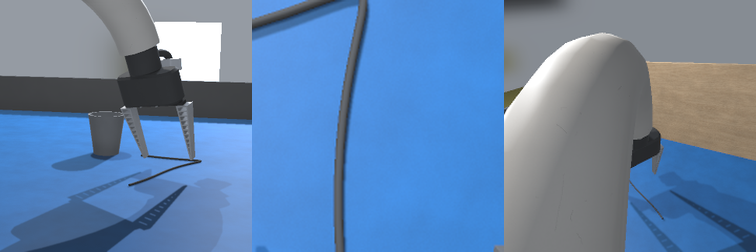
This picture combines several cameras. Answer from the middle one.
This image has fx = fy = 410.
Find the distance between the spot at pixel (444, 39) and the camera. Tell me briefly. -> About 7.9 in from the camera.
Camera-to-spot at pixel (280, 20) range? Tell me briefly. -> Depth: 7.3 in.
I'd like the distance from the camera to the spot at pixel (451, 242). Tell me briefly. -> Somewhere near 7.3 in.
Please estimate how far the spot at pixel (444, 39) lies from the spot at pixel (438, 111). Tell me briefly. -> Roughly 1.3 in.
